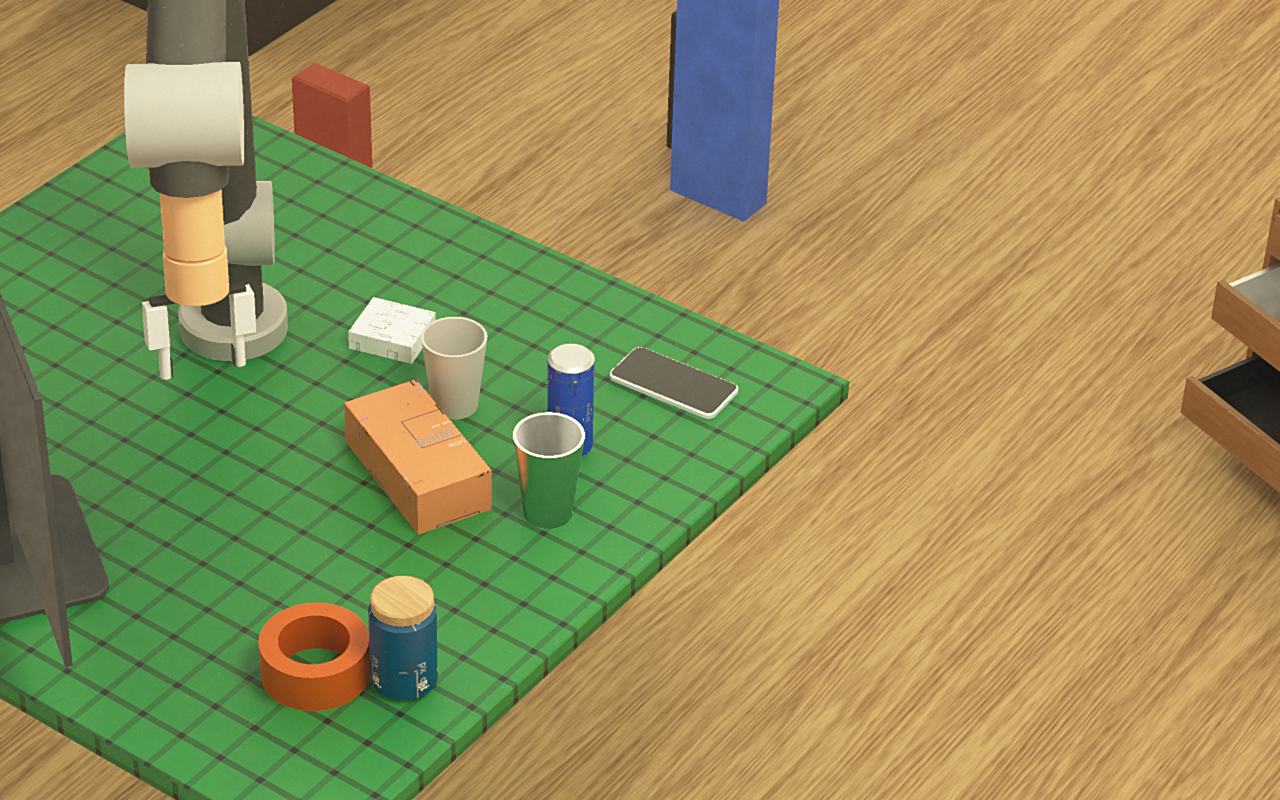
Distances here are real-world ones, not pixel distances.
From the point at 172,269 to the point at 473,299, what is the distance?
0.839 metres

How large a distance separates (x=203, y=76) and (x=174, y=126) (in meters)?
0.056

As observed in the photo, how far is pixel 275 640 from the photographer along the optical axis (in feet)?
10.975

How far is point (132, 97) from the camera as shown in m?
2.995

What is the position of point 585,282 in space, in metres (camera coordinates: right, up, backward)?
(-0.067, 0.145, -3.935)

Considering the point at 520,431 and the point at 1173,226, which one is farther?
the point at 1173,226

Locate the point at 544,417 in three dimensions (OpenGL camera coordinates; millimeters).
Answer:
(-107, -20, -3551)

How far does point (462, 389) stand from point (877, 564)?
1316mm

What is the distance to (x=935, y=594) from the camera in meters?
4.793

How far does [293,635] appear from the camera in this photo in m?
3.382

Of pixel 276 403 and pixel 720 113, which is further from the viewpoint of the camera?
pixel 720 113

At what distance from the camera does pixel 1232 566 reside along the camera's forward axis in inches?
191.38

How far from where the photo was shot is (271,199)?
3733mm

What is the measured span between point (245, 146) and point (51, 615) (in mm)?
644

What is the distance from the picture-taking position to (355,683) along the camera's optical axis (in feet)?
10.950

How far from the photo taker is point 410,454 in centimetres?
357.3

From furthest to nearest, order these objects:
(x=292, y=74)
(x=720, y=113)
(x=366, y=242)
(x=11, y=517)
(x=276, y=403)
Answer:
(x=292, y=74), (x=720, y=113), (x=366, y=242), (x=276, y=403), (x=11, y=517)
